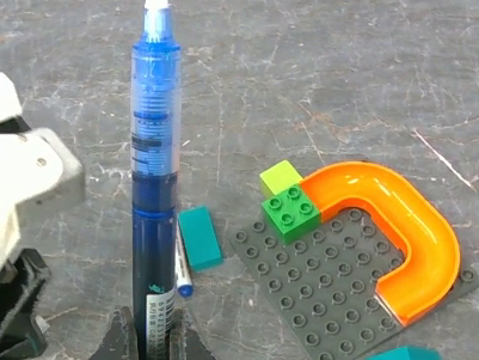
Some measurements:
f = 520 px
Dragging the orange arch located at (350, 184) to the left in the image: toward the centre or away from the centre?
Toward the centre.
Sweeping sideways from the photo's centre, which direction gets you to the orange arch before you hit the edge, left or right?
Right.
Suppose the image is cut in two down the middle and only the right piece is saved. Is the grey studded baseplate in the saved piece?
Yes.
